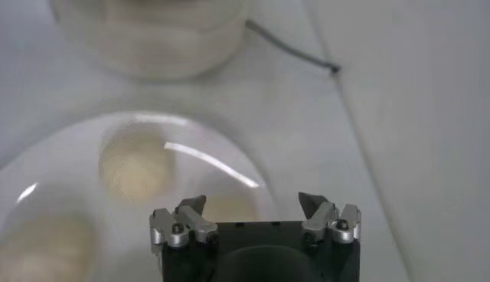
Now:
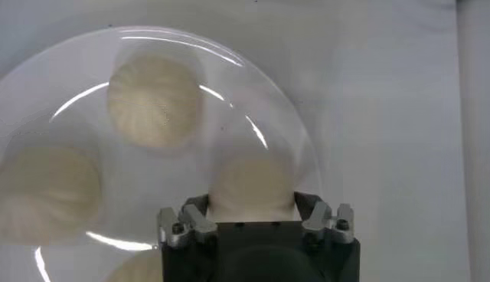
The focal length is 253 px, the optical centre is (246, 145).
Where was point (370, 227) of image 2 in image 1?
hidden
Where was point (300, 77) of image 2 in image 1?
[243, 134]
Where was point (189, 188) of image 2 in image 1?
hidden
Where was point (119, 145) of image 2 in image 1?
[106, 207]
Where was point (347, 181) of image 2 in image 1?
[294, 205]
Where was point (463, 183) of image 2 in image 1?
[374, 191]
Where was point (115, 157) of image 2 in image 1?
[104, 218]
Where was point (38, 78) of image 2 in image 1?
[36, 161]
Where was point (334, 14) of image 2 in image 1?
[257, 90]
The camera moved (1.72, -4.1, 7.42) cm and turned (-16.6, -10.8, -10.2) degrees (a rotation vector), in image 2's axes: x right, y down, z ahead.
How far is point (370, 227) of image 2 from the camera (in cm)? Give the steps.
Match in image 1: hidden, so can't triangulate
Depth by eye: about 26.8 cm
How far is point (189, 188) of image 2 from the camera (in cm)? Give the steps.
Match in image 1: hidden, so can't triangulate
Depth by eye: about 24.5 cm
